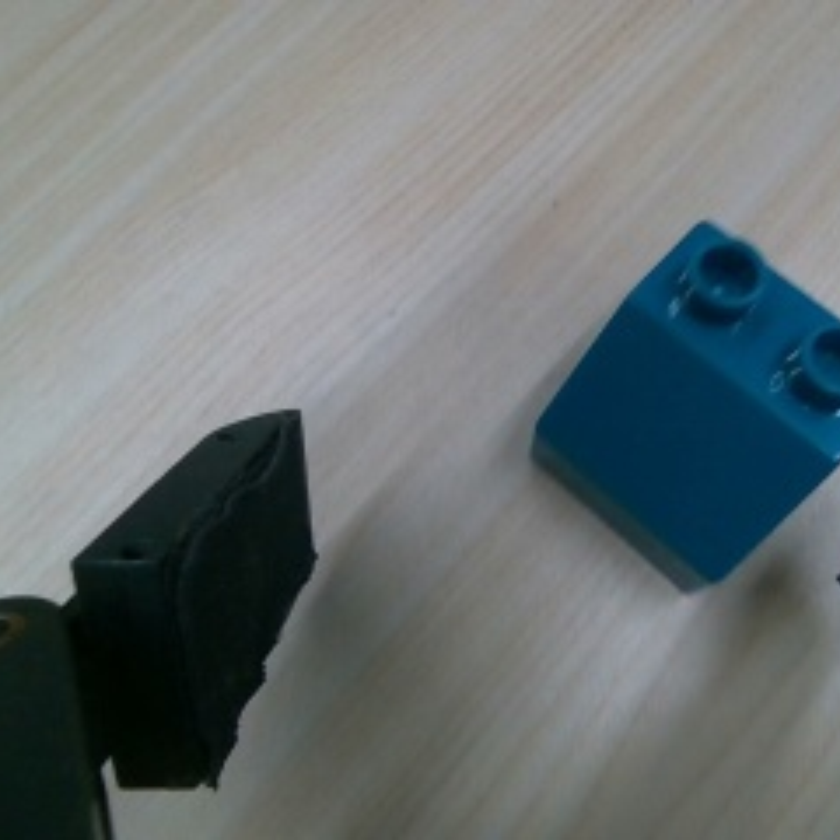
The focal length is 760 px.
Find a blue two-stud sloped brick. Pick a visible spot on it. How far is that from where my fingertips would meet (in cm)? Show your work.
Where the fingertips would meet: at (578, 471), depth ≈ 11.4 cm
Blue two-stud sloped brick: at (729, 390), depth ≈ 9.4 cm
Forward = object depth - fingertip depth = 9.4 - 11.4 = -2.0 cm
Right of the fingertips ≈ 1.7 cm
Down from the fingertips ≈ -1.1 cm
Distance = sqrt(forward^2 + right^2 + down^2) = sqrt((-2.0)^2 + 1.7^2 + (-1.1)^2) = 2.8 cm
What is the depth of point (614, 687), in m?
0.106
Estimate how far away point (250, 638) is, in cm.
7.5
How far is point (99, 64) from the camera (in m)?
0.138
